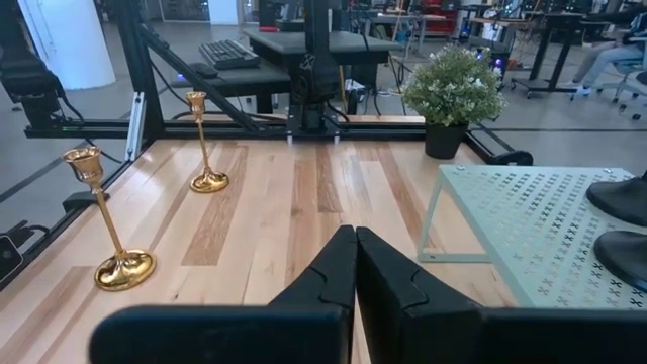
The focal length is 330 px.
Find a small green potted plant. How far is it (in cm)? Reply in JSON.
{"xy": [452, 95], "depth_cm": 57.7}
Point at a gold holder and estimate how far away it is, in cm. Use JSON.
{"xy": [126, 268], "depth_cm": 38.5}
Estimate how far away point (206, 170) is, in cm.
56.9
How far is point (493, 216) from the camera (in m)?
0.282
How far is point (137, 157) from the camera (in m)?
0.654
